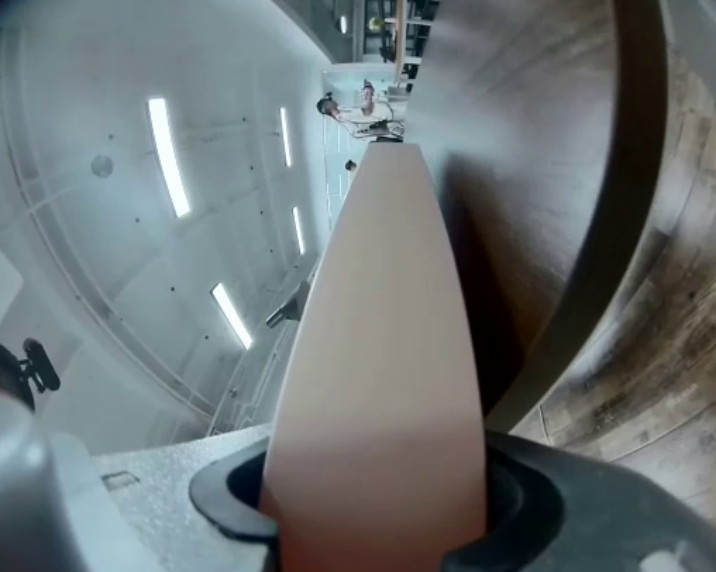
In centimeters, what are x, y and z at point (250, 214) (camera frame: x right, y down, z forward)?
(-253.2, -172.5, 479.1)

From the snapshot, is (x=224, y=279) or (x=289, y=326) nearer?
(x=224, y=279)

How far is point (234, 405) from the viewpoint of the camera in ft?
10.45

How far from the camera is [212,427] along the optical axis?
7.871ft

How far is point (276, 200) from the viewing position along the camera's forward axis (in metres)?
5.94

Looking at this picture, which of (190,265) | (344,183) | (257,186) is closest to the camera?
(190,265)

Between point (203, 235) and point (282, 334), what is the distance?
2554mm

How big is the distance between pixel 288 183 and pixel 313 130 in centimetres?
165.8

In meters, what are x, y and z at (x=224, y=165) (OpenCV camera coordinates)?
(-2.600, -2.428, 3.692)

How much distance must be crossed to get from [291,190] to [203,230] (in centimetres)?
338.0

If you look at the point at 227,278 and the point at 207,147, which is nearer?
the point at 207,147

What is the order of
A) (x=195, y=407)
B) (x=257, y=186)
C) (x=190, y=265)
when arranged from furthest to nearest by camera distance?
(x=257, y=186) → (x=190, y=265) → (x=195, y=407)

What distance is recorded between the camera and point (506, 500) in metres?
0.06

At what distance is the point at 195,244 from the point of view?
3197mm

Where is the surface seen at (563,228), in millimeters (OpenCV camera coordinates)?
(90, -29, 72)

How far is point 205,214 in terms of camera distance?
337.4 centimetres

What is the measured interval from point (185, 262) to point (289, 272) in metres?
3.00

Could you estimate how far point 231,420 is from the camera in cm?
292.8

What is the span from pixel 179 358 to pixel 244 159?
4.22m

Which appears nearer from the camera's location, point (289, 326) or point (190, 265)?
point (190, 265)

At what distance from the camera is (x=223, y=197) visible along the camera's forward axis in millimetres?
3811

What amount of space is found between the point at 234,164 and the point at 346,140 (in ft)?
9.19

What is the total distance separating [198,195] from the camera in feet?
10.33
